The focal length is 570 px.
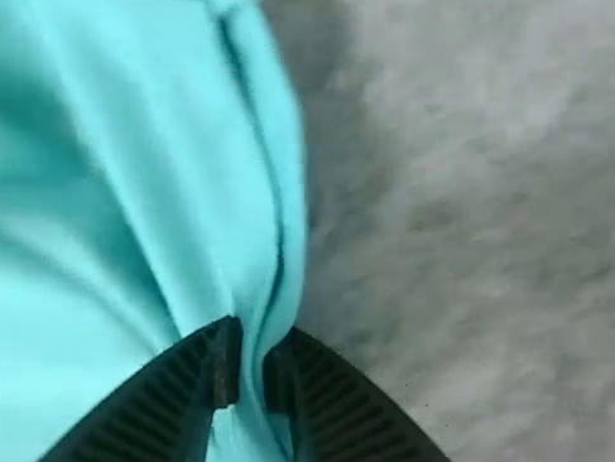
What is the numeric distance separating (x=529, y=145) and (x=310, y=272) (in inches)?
2.34

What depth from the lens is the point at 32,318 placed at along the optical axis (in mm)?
149

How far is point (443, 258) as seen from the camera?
142 millimetres

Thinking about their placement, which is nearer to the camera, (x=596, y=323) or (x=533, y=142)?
(x=533, y=142)

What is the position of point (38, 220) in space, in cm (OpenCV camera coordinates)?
(-6.4, -0.3, 13.4)

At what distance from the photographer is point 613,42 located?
0.380ft

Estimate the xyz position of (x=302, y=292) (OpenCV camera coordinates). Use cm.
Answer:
(-0.1, 1.6, 14.9)

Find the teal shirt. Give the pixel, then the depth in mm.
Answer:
(71, 231), 135 mm

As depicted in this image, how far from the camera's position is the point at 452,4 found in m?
0.114

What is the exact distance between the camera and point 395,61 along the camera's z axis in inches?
4.73

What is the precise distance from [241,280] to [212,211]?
0.018m

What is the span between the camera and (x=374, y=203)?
136 millimetres

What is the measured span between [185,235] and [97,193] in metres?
0.023

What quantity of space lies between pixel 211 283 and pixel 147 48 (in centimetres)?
5.5

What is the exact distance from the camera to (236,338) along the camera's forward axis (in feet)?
0.425

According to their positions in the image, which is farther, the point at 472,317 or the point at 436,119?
the point at 472,317

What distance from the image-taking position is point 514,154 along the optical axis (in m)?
0.128

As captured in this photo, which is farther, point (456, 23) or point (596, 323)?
point (596, 323)
